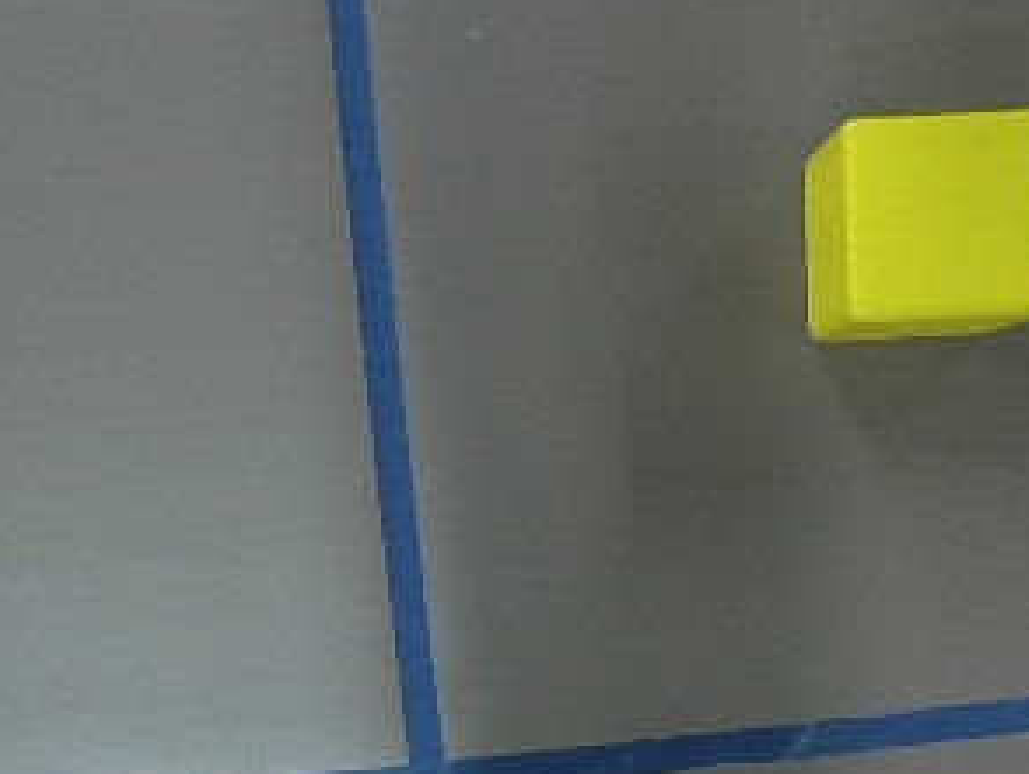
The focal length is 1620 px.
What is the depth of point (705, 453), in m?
0.448
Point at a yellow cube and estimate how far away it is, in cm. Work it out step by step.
Location: (922, 208)
Opposite edges: (924, 117), (934, 334)
Size in the image = sqrt((934 - 924)**2 + (334 - 117)**2) = 217 px
Physical size ~ 5.2 cm
Depth = focal length * physical size / size in the image = 1620 * 5.2 / 217 = 38.8 cm
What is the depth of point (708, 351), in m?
0.446
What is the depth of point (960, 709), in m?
0.450
